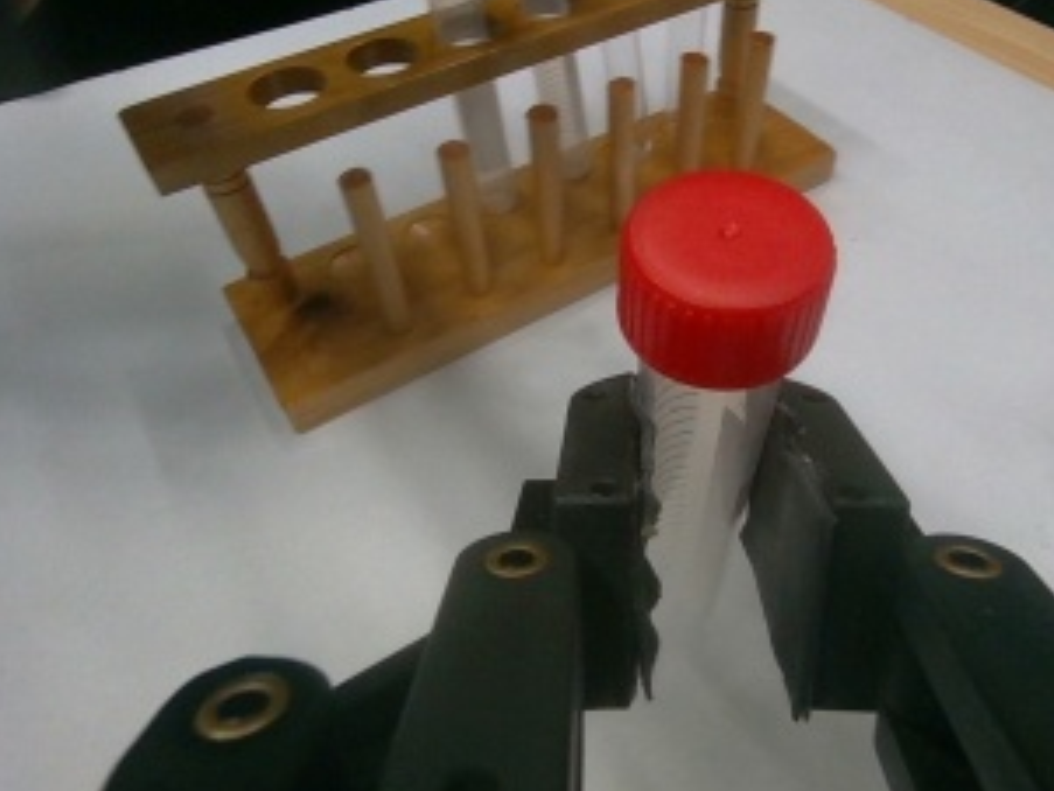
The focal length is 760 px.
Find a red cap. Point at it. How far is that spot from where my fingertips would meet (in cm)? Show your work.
Where the fingertips would meet: at (682, 446), depth: about 11.2 cm
Red cap: at (730, 243), depth: about 6.0 cm
Ahead = object depth - fingertip depth = 6.0 - 11.2 = -5.2 cm
Right of the fingertips: about 0.0 cm
Down from the fingertips: about -1.9 cm
Total distance = sqrt(ahead^2 + right^2 + down^2) = sqrt((-5.2)^2 + 0.0^2 + (-1.9)^2) = 5.5 cm
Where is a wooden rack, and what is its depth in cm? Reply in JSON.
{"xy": [362, 309], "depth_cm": 26.2}
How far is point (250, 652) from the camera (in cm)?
20.3
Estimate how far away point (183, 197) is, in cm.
32.8
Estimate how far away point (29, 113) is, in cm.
36.9
